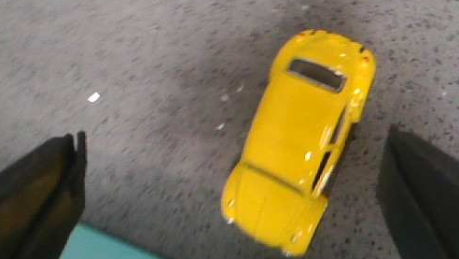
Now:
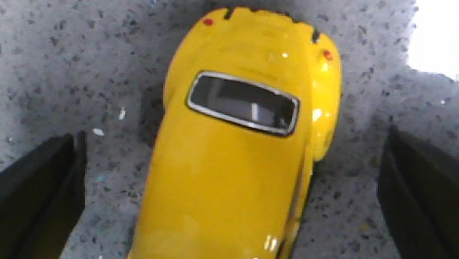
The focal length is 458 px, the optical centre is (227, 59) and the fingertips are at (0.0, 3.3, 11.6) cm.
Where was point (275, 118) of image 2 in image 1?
[332, 84]
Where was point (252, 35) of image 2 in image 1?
[325, 43]
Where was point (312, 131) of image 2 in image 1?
[352, 98]
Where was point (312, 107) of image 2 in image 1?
[353, 80]
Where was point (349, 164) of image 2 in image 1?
[375, 133]
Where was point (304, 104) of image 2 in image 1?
[349, 80]
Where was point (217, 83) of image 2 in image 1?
[303, 64]
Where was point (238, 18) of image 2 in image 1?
[319, 35]
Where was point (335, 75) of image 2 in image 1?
[370, 70]
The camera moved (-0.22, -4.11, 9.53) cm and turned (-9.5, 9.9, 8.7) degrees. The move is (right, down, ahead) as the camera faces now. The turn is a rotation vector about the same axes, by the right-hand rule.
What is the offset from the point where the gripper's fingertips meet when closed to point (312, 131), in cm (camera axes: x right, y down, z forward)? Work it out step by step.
Same point in image 1: (352, 98)
Lens distortion: small
With the camera's turn undone = (352, 98) rotated by (9.5, -9.9, -8.7) degrees = (269, 9)
Disparity in y = 9 − 131 = -122 px
Pixels from centre = 9 − 59 = -50 px
Depth = (focal length × move down − pixels from centre × move ahead) / disparity = (458 × (-4.11) − (-50) × 9.53) / (-122) = (-1882.38 − (-476.5)) / (-122) = -1405.88 / (-122) = 11.5 cm
Right of the camera = (x − centre x) × depth / focal length = (312 − 227) × 11.5 / 458 = 2.1 cm
Down from the camera = (y − centre y) × depth / focal length = (131 − 59) × 11.5 / 458 = 1.8 cm
From the fingertips = (right, down, depth) − fingertips = (2.1, 1.8, 11.5) − (0.0, 3.3, 11.6) = (2.1, -1.5, -0.1) cm
Between the fingers? maybe
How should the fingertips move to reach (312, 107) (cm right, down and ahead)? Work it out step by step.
Same point in image 1: (353, 80)
Lens distortion: small
With the camera's turn undone = (353, 80) rotated by (9.5, -9.9, -8.7) degrees = (268, -9)
Disparity in y = -9 − 107 = -116 px
Pixels from centre = -9 − 59 = -68 px
Depth = (focal length × move down − pixels from centre × move ahead) / disparity = (458 × (-4.11) − (-68) × 9.53) / (-116) = (-1882.38 − (-648.04)) / (-116) = -1234.34 / (-116) = 10.6 cm
Right of the camera = (x − centre x) × depth / focal length = (312 − 227) × 10.6 / 458 = 2.0 cm
Down from the camera = (y − centre y) × depth / focal length = (107 − 59) × 10.6 / 458 = 1.1 cm
From the fingertips = (right, down, depth) − fingertips = (2.0, 1.1, 10.6) − (0.0, 3.3, 11.6) = (2.0, -2.2, -1.0) cm
Between the fingers? no
